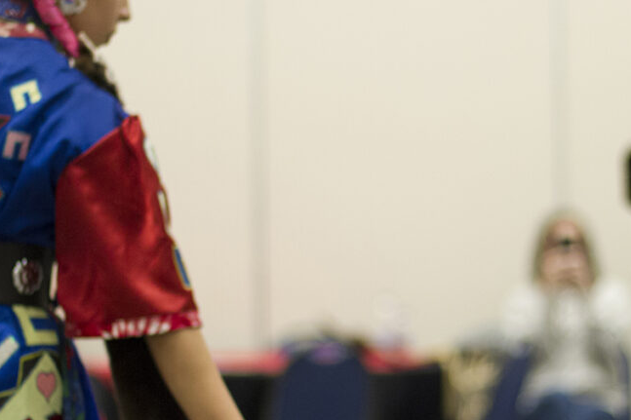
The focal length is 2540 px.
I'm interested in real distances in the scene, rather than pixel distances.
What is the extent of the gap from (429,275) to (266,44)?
118 centimetres

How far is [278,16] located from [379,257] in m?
1.07

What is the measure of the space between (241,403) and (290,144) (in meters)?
2.14

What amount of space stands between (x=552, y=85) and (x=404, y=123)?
2.23 feet

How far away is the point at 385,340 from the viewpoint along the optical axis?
32.4ft

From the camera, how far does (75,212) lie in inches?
105

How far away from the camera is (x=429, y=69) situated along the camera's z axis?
10.6 m

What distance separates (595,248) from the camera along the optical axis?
1066 cm

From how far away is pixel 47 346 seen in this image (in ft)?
9.16

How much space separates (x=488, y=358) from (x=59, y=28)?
6002mm

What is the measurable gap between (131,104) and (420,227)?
162cm

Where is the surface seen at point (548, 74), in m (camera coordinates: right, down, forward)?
(0.98, -0.57, 10.71)

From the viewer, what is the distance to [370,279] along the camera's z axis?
34.1 feet

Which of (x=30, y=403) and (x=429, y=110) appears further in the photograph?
(x=429, y=110)

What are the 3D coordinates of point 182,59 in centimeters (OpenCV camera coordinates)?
(-51, -58, 982)

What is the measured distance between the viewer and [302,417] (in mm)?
7697

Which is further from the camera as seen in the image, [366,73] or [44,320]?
[366,73]

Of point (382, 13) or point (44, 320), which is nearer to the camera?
point (44, 320)

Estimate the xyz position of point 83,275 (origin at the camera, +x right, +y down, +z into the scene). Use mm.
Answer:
(-243, 68, 2661)

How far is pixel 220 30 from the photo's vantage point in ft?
33.0

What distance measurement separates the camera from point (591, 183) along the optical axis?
35.1 ft
